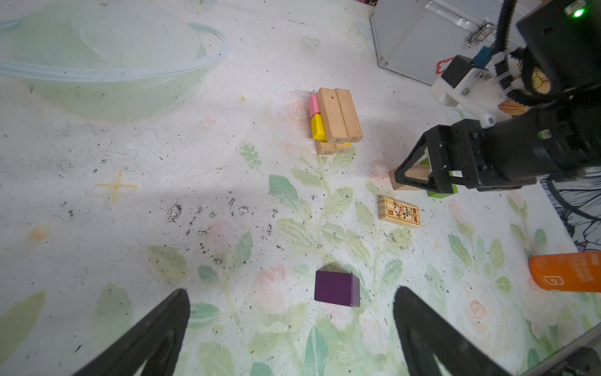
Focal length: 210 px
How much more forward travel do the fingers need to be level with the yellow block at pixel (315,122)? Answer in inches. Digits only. 9.0
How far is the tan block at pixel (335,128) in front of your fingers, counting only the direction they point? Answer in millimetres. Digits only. 212
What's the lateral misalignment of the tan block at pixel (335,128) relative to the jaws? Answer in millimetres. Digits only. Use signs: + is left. -58
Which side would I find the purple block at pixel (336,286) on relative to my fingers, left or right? right
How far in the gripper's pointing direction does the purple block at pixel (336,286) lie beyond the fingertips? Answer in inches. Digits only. 3.7
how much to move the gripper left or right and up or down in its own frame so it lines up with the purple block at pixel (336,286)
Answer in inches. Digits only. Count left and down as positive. -1.9, 4.3
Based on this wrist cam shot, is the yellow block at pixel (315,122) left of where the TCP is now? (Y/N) N
